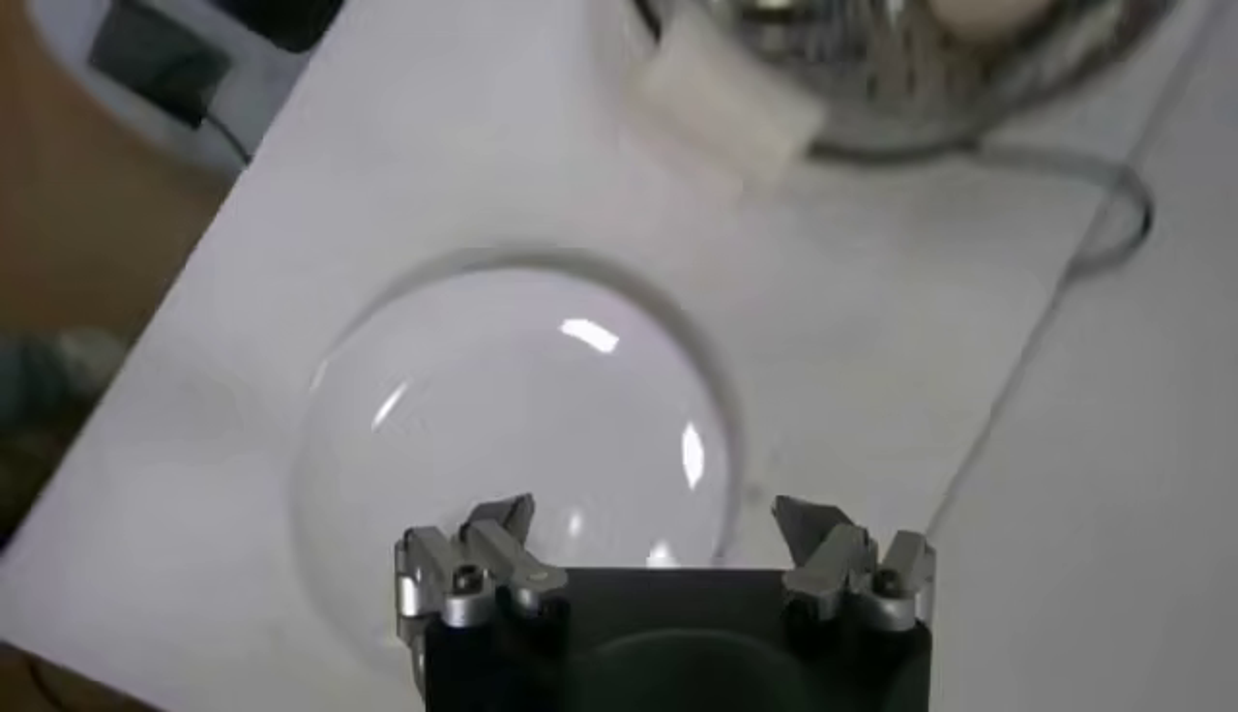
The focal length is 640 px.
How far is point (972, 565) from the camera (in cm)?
52.6
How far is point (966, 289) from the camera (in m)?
0.515
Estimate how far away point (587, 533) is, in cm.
47.4
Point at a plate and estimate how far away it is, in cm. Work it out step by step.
Location: (525, 428)
Endpoints: (297, 489), (705, 389)
Size in the image = √((705 - 297)² + (489 - 389)²) = 420 px
Real size ≈ 29.5 cm
Distance = focal length · real size / size in the image = 640 · 29.5 / 420 = 45.0 cm
